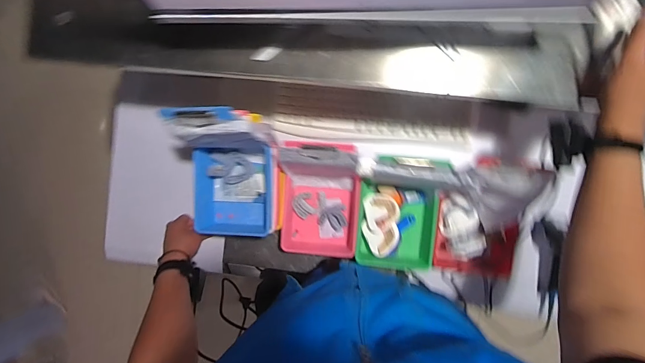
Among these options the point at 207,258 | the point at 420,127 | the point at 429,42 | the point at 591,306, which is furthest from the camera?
the point at 207,258

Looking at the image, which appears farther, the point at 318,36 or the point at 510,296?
the point at 510,296

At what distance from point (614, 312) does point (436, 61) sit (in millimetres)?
382

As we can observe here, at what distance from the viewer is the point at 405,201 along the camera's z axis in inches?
28.71

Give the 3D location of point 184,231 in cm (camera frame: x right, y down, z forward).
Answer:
(-27.9, 10.0, 70.6)

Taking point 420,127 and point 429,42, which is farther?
point 420,127

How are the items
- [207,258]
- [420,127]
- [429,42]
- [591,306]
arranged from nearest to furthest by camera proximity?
1. [591,306]
2. [429,42]
3. [420,127]
4. [207,258]

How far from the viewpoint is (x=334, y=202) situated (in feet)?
2.460

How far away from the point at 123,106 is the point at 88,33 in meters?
0.234

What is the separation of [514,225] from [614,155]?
0.243 m

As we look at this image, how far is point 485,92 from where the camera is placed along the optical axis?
0.516m

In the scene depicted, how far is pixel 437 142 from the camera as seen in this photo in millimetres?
729

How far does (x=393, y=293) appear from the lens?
461mm

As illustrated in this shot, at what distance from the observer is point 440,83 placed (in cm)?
52.1

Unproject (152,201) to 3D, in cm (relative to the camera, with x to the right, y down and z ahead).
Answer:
(-43.3, 5.1, 88.7)

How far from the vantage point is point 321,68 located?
1.775ft

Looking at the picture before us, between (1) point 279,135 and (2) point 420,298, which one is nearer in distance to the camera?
(2) point 420,298

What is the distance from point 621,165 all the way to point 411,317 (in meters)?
0.324

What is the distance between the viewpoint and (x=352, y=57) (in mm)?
539

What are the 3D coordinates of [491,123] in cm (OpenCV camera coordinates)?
(34.9, -12.0, 72.1)

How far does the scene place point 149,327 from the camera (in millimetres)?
515

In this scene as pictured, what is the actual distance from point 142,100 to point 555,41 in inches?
31.54

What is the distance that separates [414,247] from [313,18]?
0.486 metres
